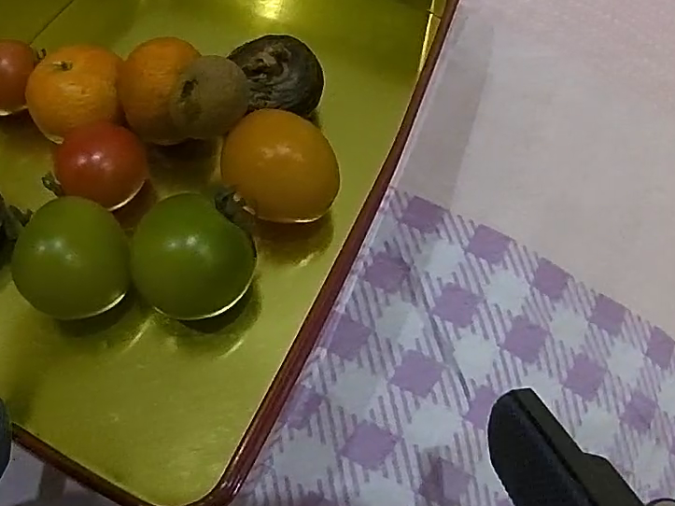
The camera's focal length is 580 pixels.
> Scanning the picture right to left like Arabic text, which would you reach first, the orange at (75, 83) or the small brown-green round fruit at (209, 96)?
A. the small brown-green round fruit B. the orange
A
> With x increasing toward the image's left edge, which of the small brown-green round fruit at (209, 96) or the orange at (75, 83) has the smaller x?
A. the orange B. the small brown-green round fruit
B
> Does the gold tray at (152, 408) come after or before the image centre in a right-to-left scan?
A. after B. before
A
